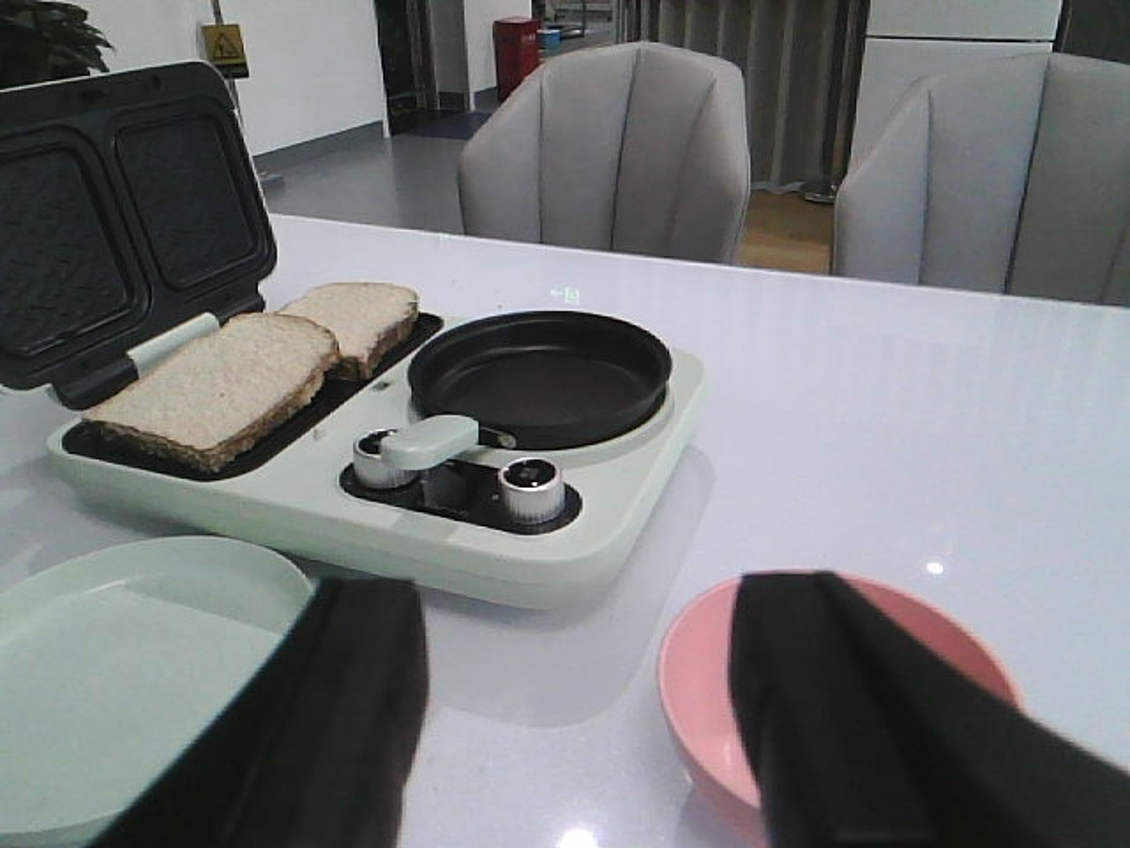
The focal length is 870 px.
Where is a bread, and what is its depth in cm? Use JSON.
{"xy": [237, 380], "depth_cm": 53.1}
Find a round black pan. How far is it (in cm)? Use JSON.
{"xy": [555, 380], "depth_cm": 57.1}
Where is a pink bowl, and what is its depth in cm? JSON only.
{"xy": [696, 643], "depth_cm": 36.3}
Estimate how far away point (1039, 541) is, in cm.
49.8
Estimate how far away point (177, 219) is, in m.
0.617
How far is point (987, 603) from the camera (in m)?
0.452
